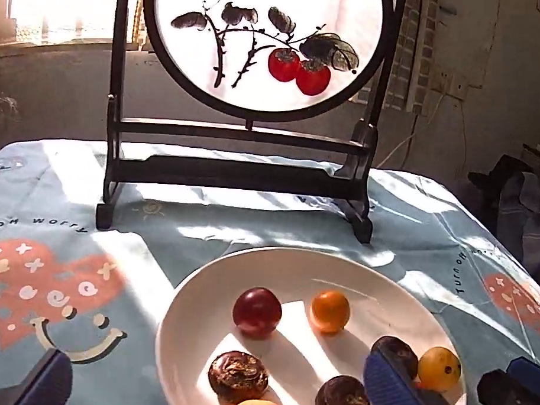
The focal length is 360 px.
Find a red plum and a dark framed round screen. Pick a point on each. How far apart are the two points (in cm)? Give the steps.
Red plum: at (256, 311), depth ≈ 28.6 cm
Dark framed round screen: at (264, 9), depth ≈ 36.4 cm
Difference in the image plane ≈ 33.7 cm
Depth difference = 36.4 - 28.6 = 7.8 cm
Straight-line distance = sqrt(difference in the image plane^2 + depth difference^2) = sqrt(33.7^2 + 7.8^2) = 34.6 cm
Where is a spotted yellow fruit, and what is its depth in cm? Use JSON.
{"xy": [440, 368], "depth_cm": 23.6}
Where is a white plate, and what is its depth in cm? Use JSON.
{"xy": [193, 310], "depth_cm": 29.7}
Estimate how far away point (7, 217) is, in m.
0.395
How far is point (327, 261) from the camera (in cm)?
36.4
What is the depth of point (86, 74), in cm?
93.3
